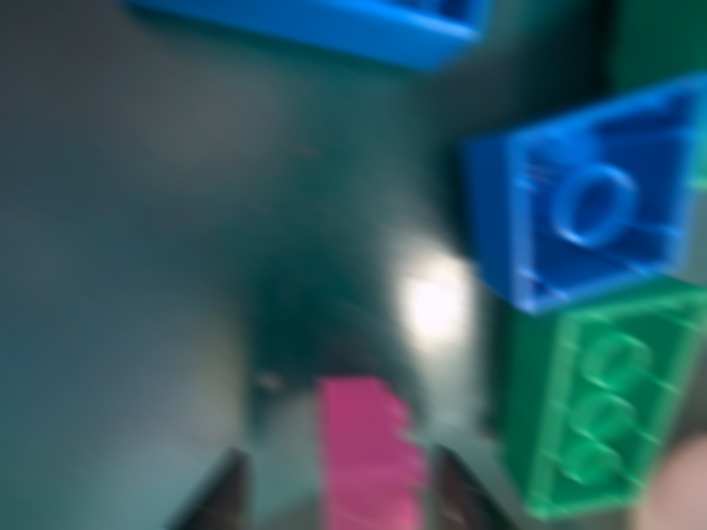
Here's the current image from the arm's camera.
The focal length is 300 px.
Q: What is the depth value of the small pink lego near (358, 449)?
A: ~0.069 meters
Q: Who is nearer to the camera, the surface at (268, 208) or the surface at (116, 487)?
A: the surface at (268, 208)
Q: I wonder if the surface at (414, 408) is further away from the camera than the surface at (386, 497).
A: yes
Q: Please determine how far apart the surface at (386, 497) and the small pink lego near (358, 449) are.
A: ~0.011 meters
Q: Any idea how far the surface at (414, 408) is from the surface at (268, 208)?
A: ~0.075 meters
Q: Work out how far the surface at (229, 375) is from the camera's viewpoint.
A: ~0.087 meters
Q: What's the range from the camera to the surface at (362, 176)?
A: ~0.073 meters
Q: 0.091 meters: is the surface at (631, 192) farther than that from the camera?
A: no
